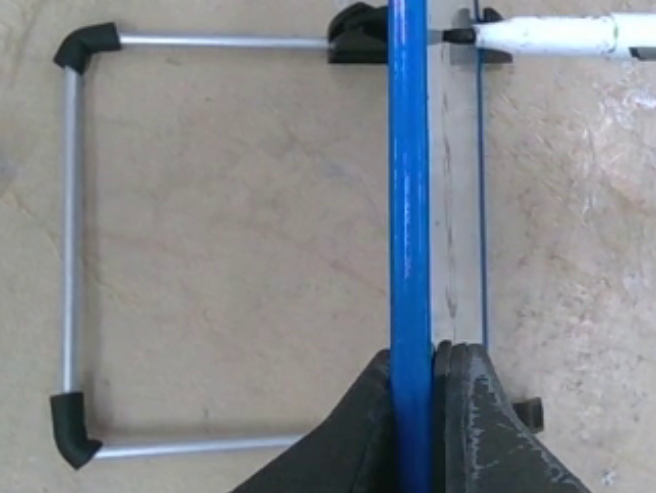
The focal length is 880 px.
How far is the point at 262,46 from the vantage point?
0.349 meters

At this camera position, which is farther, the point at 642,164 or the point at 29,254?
the point at 642,164

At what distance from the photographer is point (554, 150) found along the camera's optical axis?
355mm

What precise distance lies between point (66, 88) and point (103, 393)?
11.2 centimetres

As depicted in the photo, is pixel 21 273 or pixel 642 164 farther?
pixel 642 164

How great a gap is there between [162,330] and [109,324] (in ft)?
0.061

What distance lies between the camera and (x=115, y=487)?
32.8cm

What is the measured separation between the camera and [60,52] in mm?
337

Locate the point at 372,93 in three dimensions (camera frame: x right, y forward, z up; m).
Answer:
(0.019, 0.352, 0.061)

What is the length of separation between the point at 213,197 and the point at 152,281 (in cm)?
3.8

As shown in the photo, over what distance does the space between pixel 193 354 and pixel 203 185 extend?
0.207 ft

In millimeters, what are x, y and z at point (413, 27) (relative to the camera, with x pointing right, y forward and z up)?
(13, 129, 32)

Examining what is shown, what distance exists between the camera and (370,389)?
0.121 m

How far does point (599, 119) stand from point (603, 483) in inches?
5.92

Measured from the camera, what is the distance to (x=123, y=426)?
331 mm

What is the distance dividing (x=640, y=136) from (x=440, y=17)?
243mm

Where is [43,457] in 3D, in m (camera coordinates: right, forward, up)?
(-0.096, 0.328, -0.073)

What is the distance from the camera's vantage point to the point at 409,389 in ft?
0.395

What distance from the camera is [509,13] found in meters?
0.360

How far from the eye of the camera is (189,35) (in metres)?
0.346
